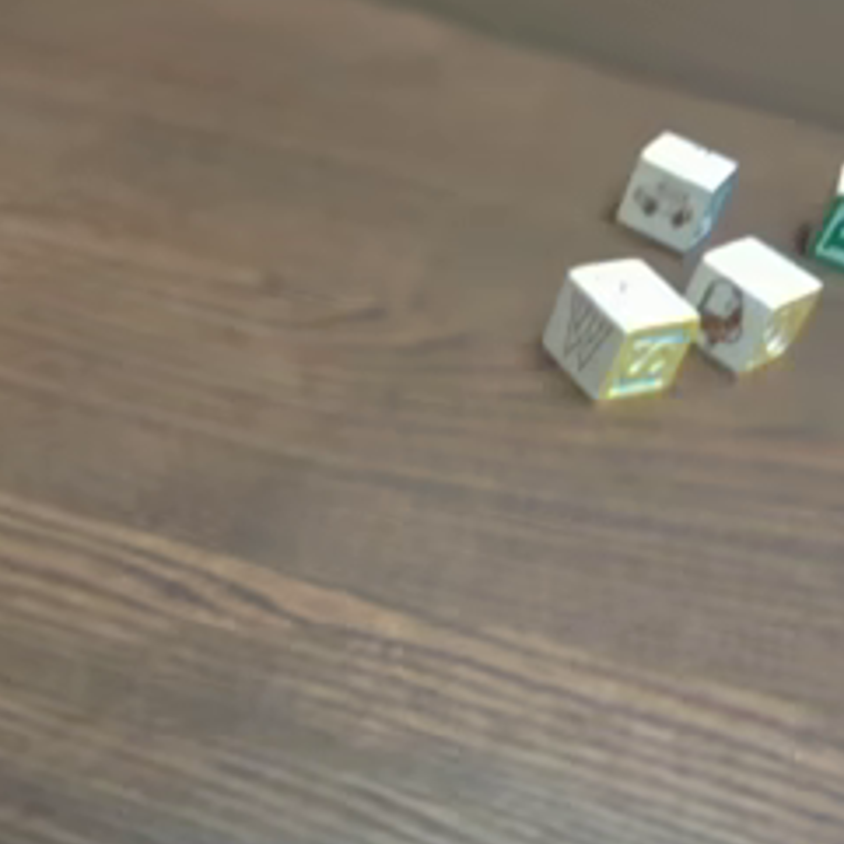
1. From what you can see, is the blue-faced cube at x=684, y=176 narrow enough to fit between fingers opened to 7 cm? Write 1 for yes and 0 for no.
1
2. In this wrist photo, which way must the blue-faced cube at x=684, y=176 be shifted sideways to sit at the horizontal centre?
left
